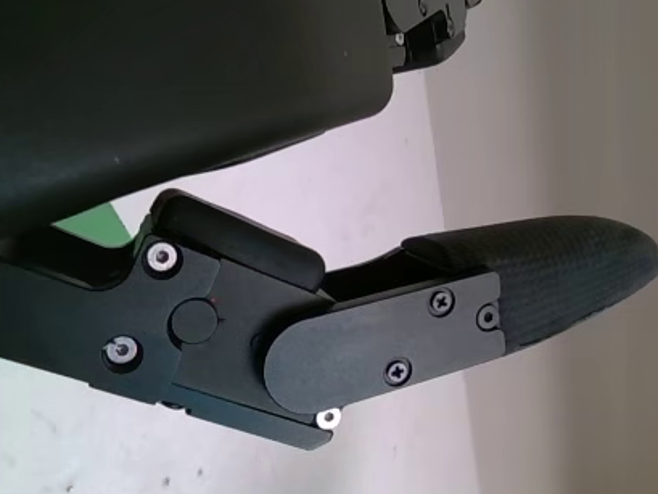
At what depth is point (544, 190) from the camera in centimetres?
59.3

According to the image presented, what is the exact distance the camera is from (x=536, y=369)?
0.648 m

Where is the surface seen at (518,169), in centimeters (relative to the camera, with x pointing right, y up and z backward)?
(18.0, 7.3, -59.4)

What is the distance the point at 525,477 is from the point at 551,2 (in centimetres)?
49.7

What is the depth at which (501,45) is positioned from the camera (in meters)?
0.561

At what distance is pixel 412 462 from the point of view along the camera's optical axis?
1.667 feet

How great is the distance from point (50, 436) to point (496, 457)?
0.591 metres

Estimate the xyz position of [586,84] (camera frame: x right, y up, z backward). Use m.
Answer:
(0.225, 0.142, -0.547)

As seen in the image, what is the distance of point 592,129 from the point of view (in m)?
0.558

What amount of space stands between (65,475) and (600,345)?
1.767 feet

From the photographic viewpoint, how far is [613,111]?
0.546m

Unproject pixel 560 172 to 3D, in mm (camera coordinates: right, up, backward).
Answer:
(215, 69, -582)

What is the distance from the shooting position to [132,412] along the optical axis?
246 mm

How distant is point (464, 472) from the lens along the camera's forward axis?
0.638 metres

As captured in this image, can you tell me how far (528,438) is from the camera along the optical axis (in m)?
0.681
